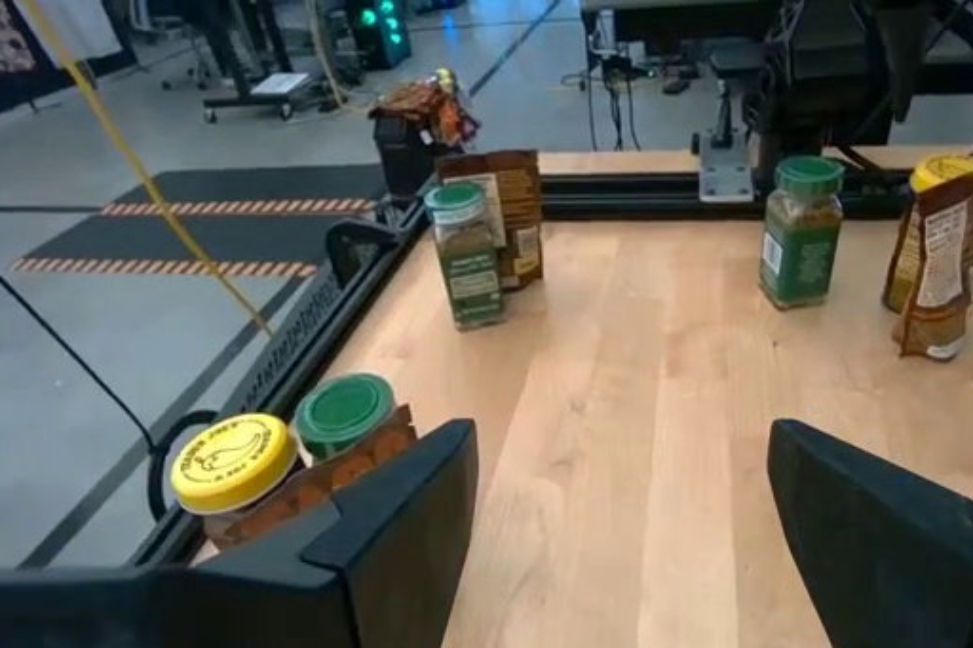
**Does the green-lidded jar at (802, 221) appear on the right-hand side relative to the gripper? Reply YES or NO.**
YES

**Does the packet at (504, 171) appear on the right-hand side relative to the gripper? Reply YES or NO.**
NO

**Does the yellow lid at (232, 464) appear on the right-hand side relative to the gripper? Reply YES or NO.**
NO

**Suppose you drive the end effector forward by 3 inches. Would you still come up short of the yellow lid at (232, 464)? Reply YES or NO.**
YES

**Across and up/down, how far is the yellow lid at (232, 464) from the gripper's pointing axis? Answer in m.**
left by 0.148, down by 0.076

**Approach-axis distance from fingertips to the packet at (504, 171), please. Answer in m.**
0.394

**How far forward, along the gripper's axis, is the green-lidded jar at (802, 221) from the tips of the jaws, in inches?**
13.3

